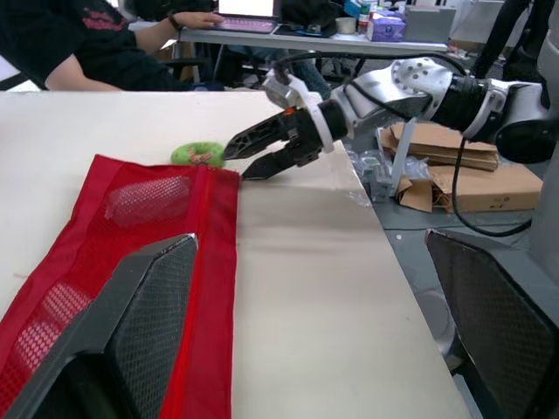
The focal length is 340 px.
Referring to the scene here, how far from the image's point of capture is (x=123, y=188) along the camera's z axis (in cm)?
35.4

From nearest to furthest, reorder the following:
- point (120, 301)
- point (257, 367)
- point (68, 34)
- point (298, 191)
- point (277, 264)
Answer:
point (120, 301), point (257, 367), point (277, 264), point (298, 191), point (68, 34)

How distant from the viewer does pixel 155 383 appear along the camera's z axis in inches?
2.71

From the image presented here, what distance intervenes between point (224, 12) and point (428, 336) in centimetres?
123.9

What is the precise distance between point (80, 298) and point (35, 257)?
0.274ft

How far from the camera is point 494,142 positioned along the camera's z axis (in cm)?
36.1

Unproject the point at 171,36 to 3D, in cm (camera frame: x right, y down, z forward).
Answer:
(-34.3, -54.7, 105.7)

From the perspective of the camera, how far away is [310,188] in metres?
0.411

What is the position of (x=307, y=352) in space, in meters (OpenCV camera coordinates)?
(0.018, 0.103, 0.250)

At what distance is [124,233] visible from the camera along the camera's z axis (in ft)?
1.047

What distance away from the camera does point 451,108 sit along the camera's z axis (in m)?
0.357

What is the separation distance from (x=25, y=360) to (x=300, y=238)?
0.233 m

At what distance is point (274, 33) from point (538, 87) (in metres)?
0.909

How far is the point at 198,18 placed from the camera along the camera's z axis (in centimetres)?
105.4

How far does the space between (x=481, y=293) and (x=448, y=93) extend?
334mm

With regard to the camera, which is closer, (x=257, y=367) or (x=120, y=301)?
(x=120, y=301)

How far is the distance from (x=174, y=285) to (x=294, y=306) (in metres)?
0.209

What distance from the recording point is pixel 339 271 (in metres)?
0.314

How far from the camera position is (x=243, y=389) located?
0.738ft

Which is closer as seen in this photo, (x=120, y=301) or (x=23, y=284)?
(x=120, y=301)

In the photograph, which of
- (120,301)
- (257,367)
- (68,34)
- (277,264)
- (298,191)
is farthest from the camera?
(68,34)

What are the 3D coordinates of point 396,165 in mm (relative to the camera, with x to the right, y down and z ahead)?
(448, -179, 1331)

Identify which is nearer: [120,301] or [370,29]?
[120,301]
